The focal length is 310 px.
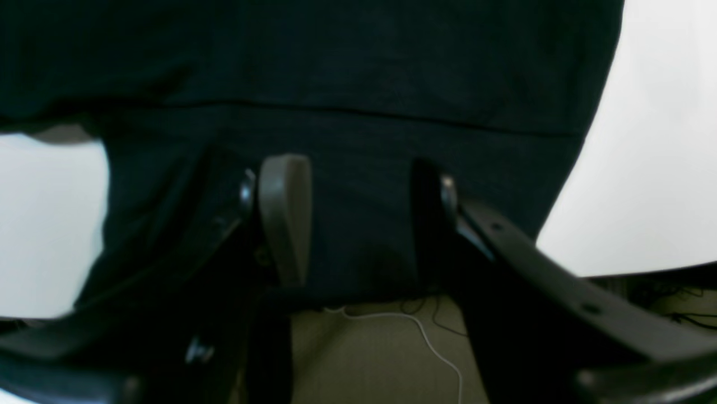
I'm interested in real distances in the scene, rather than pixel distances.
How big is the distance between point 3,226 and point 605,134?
0.318 m

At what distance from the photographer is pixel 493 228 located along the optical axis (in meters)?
0.075

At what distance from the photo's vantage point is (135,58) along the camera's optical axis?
0.503 feet

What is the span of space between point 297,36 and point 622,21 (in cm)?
20.1

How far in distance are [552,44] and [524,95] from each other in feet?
0.125

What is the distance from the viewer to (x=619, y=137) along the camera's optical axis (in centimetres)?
18.1

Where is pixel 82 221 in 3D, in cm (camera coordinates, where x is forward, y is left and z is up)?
(14.4, 13.1, -0.9)

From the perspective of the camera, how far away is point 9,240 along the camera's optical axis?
13.9cm

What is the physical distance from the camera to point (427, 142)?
0.166 m

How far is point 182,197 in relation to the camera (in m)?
0.146

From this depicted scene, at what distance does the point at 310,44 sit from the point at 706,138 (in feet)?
0.814

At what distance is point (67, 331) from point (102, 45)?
0.547 feet

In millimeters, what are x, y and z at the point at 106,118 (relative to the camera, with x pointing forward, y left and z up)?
(149, 124, 41)

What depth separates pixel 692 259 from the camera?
178 millimetres

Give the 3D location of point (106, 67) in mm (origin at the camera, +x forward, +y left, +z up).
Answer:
(151, 126, 67)

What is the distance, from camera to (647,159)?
18.1 cm

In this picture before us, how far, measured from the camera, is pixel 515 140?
17.2 cm
